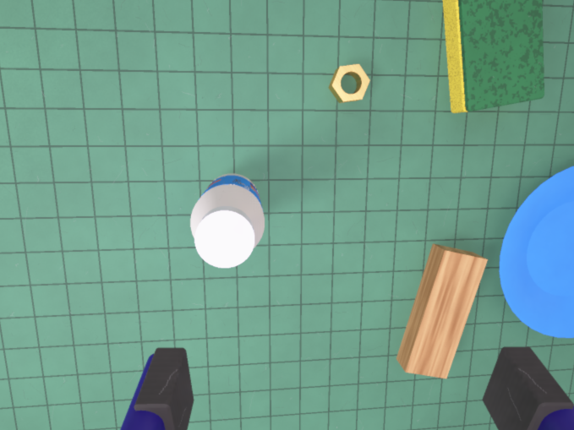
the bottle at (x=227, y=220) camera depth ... 18.6 centimetres
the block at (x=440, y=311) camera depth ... 32.4 centimetres
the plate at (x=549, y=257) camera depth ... 34.4 centimetres
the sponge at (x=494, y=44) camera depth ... 27.5 centimetres
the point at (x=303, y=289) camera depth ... 32.7 centimetres
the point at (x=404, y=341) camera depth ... 34.4 centimetres
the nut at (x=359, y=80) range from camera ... 28.7 centimetres
